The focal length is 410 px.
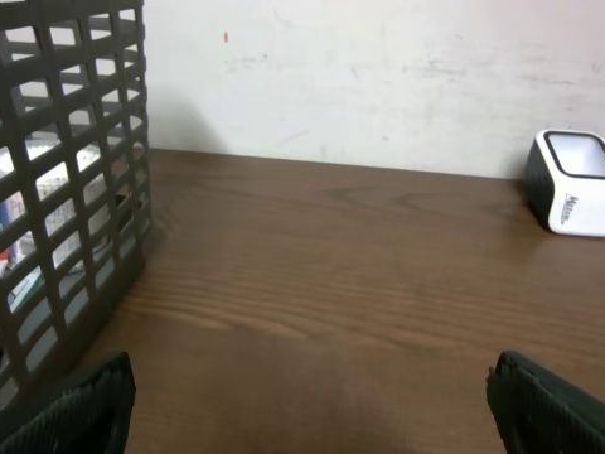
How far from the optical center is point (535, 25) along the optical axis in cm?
48.7

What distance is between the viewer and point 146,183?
36.3 centimetres

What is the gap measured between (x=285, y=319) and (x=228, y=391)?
3.07 inches

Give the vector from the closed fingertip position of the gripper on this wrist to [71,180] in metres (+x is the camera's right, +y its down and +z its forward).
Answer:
(-0.136, -0.061, 0.146)

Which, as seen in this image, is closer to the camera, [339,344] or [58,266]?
[58,266]

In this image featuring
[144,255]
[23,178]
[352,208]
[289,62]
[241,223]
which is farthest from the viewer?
[289,62]

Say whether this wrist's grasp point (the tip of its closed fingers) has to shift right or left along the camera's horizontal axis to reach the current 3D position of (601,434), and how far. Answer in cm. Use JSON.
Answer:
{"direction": "right", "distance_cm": 4.3}

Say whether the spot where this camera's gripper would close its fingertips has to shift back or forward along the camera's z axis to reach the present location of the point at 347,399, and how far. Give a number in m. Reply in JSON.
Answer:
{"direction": "forward", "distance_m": 0.183}

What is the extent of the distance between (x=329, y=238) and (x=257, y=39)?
0.30m

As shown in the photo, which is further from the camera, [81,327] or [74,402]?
[81,327]

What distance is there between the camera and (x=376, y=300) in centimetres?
36.2

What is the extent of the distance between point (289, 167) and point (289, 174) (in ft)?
0.10

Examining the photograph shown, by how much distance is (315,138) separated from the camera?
606 mm

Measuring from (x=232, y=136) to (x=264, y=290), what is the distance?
330mm

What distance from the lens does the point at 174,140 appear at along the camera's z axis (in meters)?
0.65

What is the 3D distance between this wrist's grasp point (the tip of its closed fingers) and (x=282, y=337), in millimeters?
235

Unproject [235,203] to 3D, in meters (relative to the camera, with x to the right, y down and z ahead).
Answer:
(-0.083, -0.029, 0.507)

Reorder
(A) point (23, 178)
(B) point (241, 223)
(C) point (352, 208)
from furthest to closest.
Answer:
1. (C) point (352, 208)
2. (B) point (241, 223)
3. (A) point (23, 178)

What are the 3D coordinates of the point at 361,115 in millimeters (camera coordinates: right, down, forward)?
(83, -157, 576)

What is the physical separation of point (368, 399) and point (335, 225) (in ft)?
0.74

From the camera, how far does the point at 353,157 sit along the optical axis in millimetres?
608

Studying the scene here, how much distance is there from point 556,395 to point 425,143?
0.55 meters

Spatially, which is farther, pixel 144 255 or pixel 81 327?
pixel 144 255

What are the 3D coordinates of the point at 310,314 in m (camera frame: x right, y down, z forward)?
(0.007, 0.074, 0.346)

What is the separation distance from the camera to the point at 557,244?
1.460ft

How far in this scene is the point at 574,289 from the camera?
14.98 inches

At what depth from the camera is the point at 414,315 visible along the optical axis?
34.8 cm
